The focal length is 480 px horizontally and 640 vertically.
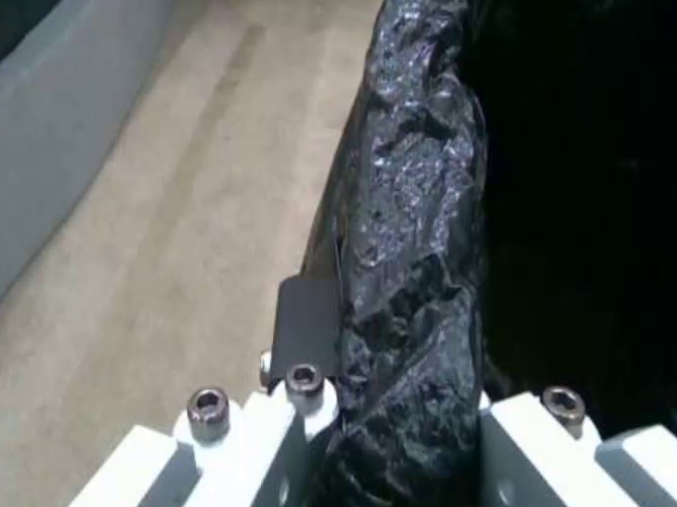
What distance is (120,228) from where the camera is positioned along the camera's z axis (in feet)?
2.30

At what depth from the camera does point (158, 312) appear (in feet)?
2.00

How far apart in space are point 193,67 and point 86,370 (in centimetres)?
57.8

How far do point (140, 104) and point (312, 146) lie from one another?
1.125 feet

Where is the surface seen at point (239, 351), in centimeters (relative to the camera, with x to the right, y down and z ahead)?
(-11.9, 8.9, 57.9)

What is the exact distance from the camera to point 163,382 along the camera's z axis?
1.806ft

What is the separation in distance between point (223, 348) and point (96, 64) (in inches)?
17.19

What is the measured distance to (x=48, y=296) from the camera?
620mm

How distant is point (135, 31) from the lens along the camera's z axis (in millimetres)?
891

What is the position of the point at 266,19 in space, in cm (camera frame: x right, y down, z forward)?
(-16.9, -41.1, 112.5)

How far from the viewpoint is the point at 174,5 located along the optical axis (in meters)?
1.16

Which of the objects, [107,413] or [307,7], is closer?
[107,413]

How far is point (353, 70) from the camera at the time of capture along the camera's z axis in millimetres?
987

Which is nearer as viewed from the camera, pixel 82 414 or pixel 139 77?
pixel 82 414

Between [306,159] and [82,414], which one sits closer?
[82,414]

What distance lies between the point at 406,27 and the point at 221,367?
477 millimetres

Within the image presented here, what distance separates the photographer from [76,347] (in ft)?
1.89
